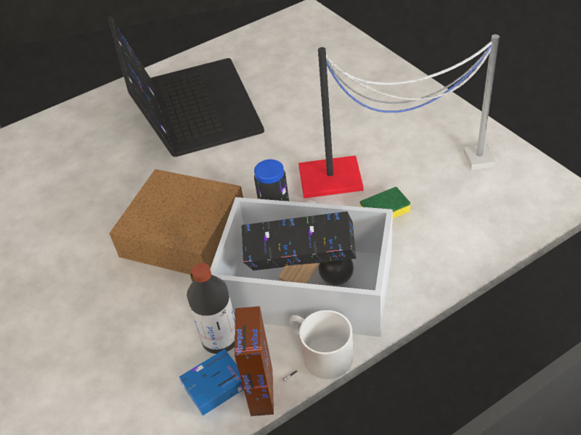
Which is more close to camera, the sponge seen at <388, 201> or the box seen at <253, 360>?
The box is the nearer one.

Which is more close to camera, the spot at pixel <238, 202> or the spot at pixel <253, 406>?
The spot at pixel <253, 406> is the nearer one.

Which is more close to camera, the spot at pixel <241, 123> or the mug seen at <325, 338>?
The mug seen at <325, 338> is the nearer one.

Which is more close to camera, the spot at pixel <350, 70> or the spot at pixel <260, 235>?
The spot at pixel <260, 235> is the nearer one.

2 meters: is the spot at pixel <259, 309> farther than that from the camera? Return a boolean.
False

